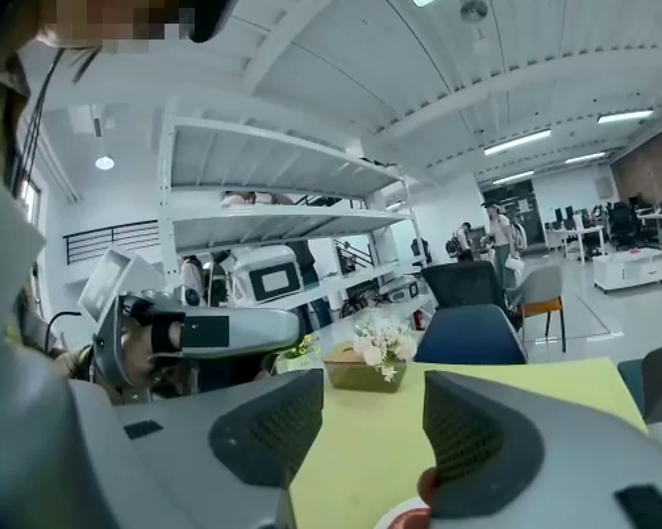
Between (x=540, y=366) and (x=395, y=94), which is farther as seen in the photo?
(x=395, y=94)

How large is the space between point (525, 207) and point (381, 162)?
4.16 m

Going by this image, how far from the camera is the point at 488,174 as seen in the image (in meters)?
4.01

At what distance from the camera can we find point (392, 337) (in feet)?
1.41

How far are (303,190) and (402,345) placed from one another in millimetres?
1684

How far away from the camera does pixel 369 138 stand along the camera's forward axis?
2583 mm

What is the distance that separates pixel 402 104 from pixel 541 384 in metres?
2.98

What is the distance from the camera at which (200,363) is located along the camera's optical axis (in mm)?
123

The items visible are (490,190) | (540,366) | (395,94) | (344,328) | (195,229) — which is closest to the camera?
(540,366)

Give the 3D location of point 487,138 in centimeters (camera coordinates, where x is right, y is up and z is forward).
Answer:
(291.9, 255.6, 275.3)

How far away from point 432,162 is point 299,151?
396.9cm

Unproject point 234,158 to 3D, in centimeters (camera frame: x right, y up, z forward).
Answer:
(-57.9, 61.5, 107.4)

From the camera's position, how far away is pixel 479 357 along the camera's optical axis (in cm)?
54.2

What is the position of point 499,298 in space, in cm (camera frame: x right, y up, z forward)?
(91.7, -18.1, 83.4)

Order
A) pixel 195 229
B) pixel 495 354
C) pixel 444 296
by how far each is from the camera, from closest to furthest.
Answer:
pixel 495 354
pixel 195 229
pixel 444 296

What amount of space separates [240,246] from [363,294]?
58.43 inches

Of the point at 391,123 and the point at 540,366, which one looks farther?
the point at 391,123

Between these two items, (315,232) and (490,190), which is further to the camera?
(490,190)

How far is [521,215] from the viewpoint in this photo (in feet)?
11.94

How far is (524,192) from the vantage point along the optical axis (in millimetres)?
3471

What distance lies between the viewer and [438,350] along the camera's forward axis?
66.5 centimetres

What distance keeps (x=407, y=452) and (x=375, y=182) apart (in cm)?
208.4

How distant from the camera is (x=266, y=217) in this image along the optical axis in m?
0.98
